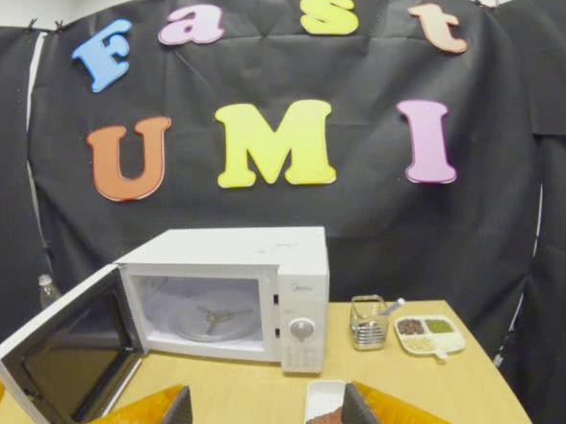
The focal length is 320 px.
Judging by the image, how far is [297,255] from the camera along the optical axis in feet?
1.83

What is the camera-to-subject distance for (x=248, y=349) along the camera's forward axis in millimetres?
553

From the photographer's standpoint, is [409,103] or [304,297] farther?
[409,103]

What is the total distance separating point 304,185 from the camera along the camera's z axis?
95.0cm

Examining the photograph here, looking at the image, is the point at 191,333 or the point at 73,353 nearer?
the point at 73,353

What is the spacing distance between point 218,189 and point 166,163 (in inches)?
8.11

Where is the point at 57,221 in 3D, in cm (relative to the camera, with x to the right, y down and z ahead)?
(-85.7, -0.4, 95.9)

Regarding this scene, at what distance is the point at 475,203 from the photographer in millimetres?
863

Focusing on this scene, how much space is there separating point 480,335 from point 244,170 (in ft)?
3.52

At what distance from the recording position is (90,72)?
2.809 feet

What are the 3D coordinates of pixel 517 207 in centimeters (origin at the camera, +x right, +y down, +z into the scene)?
(79.8, -7.1, 83.1)

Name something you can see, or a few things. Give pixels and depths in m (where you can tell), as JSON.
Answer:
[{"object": "open door", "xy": [70, 363], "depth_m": 0.335}, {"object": "divided condiment tray", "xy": [427, 335], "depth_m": 0.602}, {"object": "wire holder", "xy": [369, 321]}, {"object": "dish", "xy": [322, 395], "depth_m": 0.439}]

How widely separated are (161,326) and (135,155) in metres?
0.65

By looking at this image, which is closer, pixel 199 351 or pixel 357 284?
pixel 199 351

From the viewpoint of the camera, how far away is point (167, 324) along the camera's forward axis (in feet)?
2.09

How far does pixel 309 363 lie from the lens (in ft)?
1.65

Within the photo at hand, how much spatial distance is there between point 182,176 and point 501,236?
107.5 centimetres

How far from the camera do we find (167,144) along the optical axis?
94.4 cm
